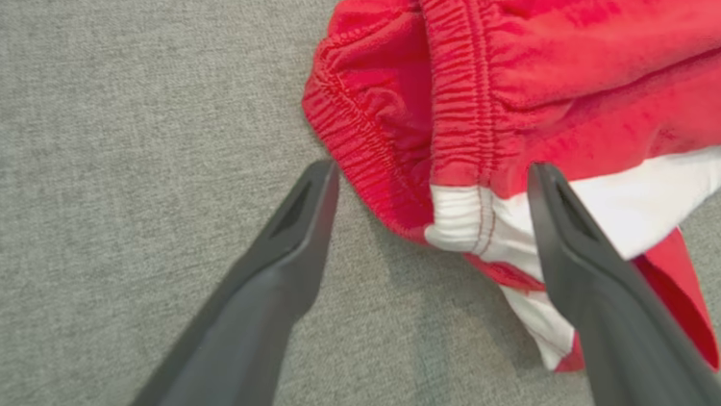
Query: Say the depth of pixel x=509, y=111. Reply in plain English.
Result: Measured from the camera, pixel x=509, y=111 is 11.1 cm away.
Query: the gathered waistband seen at x=462, y=80 or pixel x=397, y=232 nearer to camera
Reply in plain English.
Result: Of pixel x=397, y=232 and the gathered waistband seen at x=462, y=80, the one nearer the lens is the gathered waistband seen at x=462, y=80.
Query: Camera distance of pixel x=708, y=115? Reply in plain English.
Result: From the viewpoint of this photo, pixel x=708, y=115 is 14.7 cm away.
Query: Please give distance of pixel x=362, y=144 from pixel x=27, y=395. Reply in plain English.
Result: Between pixel x=362, y=144 and pixel x=27, y=395, the distance is 11.1 cm.
Query: Depth of pixel x=27, y=395 from the viewer? Reply in plain English.
Result: From where the picture was taken, pixel x=27, y=395 is about 13.0 cm away.
Query: How far away does pixel x=336, y=150 sit from the point where this was shot? Reply in plain English.
Result: Measured from the camera, pixel x=336, y=150 is 15.8 cm away.
